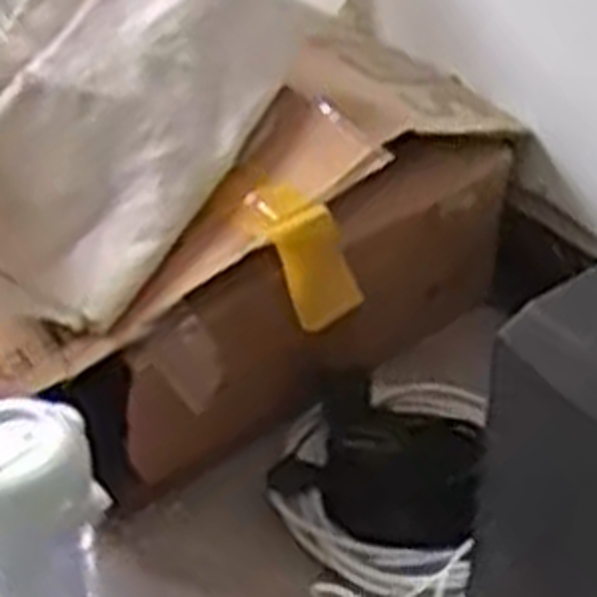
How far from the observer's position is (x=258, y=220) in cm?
97.0

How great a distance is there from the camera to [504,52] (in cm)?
130.2

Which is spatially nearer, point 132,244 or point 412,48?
point 132,244

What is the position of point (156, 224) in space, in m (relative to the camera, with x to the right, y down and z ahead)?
(-0.091, -0.048, 0.966)

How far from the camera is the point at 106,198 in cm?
95.3

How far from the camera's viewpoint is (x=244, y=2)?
1008 millimetres

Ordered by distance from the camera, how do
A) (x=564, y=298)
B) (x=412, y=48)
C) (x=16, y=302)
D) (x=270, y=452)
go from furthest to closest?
(x=412, y=48) → (x=270, y=452) → (x=16, y=302) → (x=564, y=298)

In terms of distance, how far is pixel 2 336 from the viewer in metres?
0.949

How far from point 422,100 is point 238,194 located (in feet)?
0.543

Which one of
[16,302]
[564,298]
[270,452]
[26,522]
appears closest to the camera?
[564,298]

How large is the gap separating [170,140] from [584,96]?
1.683 feet

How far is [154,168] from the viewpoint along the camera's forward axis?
963mm

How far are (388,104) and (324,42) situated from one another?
0.189 m

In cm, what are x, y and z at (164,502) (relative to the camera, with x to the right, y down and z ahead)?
(-9.7, 14.8, 106.8)

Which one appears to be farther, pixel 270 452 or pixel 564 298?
pixel 270 452

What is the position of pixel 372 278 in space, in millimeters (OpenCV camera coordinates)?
(53, -14, 1052)

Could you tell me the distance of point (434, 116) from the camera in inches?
41.14

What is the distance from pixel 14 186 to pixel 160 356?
0.138 meters

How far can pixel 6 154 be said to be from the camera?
925 millimetres

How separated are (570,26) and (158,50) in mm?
490

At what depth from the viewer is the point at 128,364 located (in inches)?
37.08

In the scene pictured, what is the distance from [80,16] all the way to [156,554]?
1.244 ft

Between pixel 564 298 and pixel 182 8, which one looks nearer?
pixel 564 298
